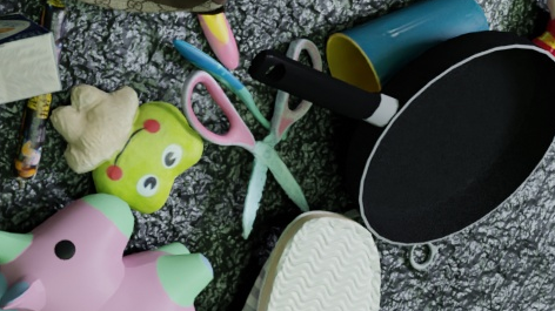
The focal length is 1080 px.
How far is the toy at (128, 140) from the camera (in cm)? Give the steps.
Opposite edges: (53, 111), (166, 201)
Real size across the view ≈ 11.3 cm
Apparent size = √((166 − 53)² + (201 − 111)²) = 144 px
Distance = focal length × real size / apparent size = 1080 × 11.3 / 144 = 84.8 cm
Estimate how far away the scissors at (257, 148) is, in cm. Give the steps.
Opposite edges: (302, 39), (302, 211)
Real size across the view ≈ 14.1 cm
Apparent size = 211 − 39 = 172 px
Distance = focal length × real size / apparent size = 1080 × 14.1 / 172 = 88.5 cm
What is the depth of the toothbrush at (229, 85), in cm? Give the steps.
Opposite edges: (173, 40), (270, 122)
Real size across the view ≈ 10.4 cm
Apparent size = √((270 − 173)² + (122 − 40)²) = 127 px
Distance = focal length × real size / apparent size = 1080 × 10.4 / 127 = 88.4 cm
